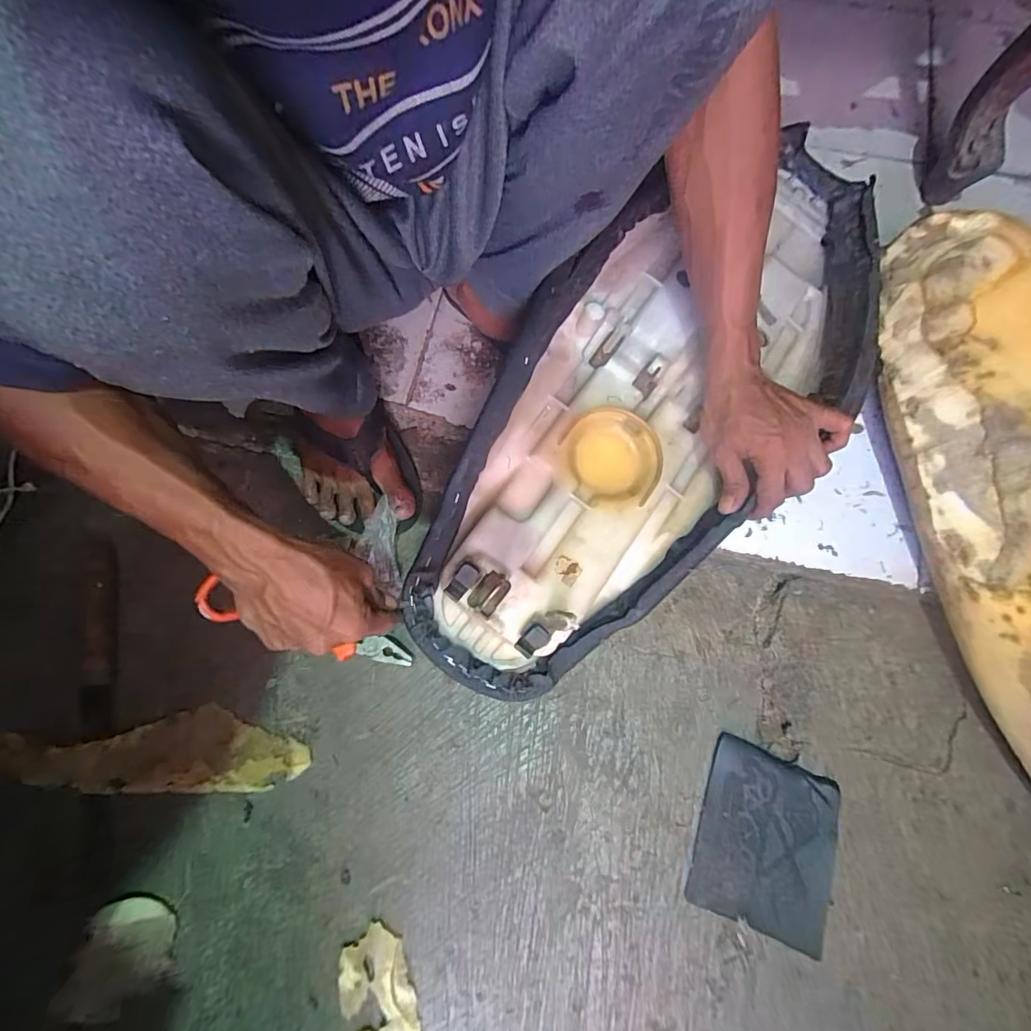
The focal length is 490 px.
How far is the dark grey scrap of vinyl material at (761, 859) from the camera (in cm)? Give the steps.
Opposite edges: (723, 732), (818, 959)
Physical span ~ 23.7 cm
Apparent span = sqrt((818 - 723)**2 + (959 - 732)**2) = 246 px
Distance from the camera = focal length * physical span / apparent span = 490 * 23.7 / 246 = 47.2 cm
